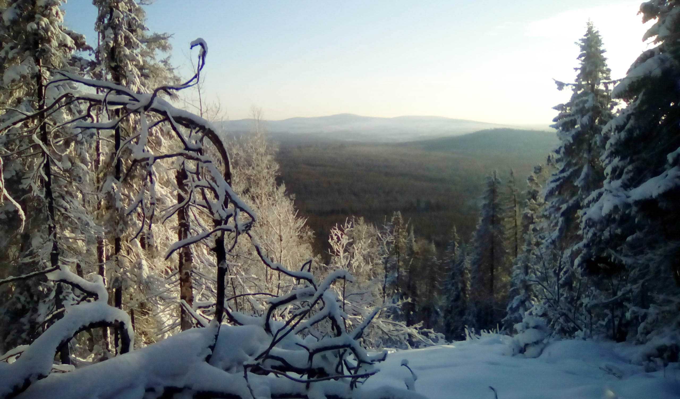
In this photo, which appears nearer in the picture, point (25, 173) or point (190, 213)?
point (190, 213)

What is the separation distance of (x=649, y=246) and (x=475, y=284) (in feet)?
78.4

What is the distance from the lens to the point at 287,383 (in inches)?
50.6

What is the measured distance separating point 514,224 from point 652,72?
22.8m

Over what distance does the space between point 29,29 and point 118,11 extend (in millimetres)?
1588

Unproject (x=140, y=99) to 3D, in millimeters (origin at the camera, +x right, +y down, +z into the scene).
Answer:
(-651, -325, 1189)

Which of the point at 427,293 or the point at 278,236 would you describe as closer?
the point at 278,236

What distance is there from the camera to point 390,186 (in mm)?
62969

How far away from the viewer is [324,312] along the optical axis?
1.42m

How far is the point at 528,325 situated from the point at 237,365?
14.8ft

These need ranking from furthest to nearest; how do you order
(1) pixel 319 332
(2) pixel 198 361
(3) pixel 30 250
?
1. (3) pixel 30 250
2. (1) pixel 319 332
3. (2) pixel 198 361

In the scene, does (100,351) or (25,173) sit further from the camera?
(25,173)

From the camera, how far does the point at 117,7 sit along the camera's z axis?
24.8 ft

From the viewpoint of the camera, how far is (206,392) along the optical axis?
1102 mm

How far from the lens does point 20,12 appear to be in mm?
6805

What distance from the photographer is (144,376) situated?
3.41 feet

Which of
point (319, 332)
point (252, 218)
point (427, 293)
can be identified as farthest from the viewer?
point (427, 293)

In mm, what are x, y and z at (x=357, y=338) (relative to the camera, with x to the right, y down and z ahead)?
(79, 607, 1597)

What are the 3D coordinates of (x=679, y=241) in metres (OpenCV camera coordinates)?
(5.09, 0.63, 5.46)

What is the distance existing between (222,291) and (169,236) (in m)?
9.97

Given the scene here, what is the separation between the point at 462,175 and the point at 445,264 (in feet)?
91.3

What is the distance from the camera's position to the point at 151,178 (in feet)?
4.13

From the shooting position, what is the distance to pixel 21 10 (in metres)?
6.82
